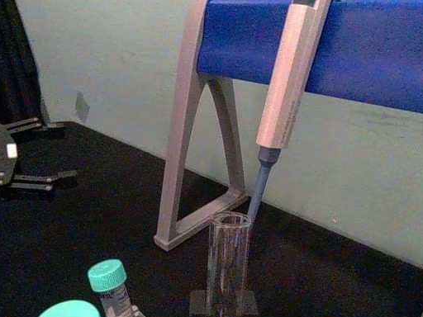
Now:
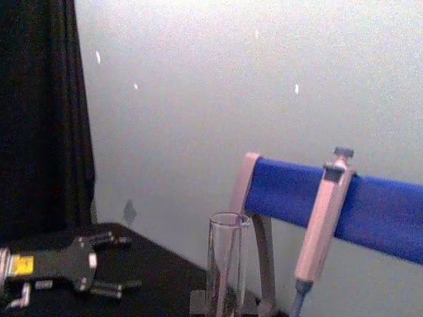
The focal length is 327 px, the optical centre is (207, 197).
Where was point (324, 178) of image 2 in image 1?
[293, 3]
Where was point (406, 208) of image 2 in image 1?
[401, 36]
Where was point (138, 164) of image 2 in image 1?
[80, 46]
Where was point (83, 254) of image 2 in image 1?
out of view
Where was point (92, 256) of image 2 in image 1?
[11, 146]
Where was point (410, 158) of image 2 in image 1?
out of view
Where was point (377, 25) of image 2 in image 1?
out of view
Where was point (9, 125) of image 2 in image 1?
out of view
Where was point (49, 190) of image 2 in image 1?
out of view
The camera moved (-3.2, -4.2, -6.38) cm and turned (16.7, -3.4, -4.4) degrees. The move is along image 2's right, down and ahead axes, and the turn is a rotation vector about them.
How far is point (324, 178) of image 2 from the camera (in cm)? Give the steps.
Same point in image 1: (293, 3)
Lens distortion: small
With the camera's turn undone = (293, 3) rotated by (-16.7, 3.4, 4.4) degrees = (313, 120)
Parallax in y = 120 − 178 = -58 px
Pixels from centre = 120 − 197 = -77 px
Depth = (focal length × move down − pixels from centre × move ahead) ÷ parallax = (327 × (-4.2) − (-77) × (-6.38)) ÷ (-58) = (-1373.4 − 491.26) ÷ (-58) = -1864.66 ÷ (-58) = 32.1 cm
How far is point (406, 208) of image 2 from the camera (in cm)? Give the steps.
Same point in image 1: (401, 36)
Lens distortion: small
With the camera's turn undone = (401, 36) rotated by (-16.7, 3.4, 4.4) degrees = (418, 153)
Parallax in y = 153 − 208 = -55 px
Pixels from centre = 153 − 197 = -44 px
Depth = (focal length × move down − pixels from centre × move ahead) ÷ parallax = (327 × (-4.2) − (-44) × (-6.38)) ÷ (-55) = (-1373.4 − 280.72) ÷ (-55) = -1654.12 ÷ (-55) = 30.1 cm
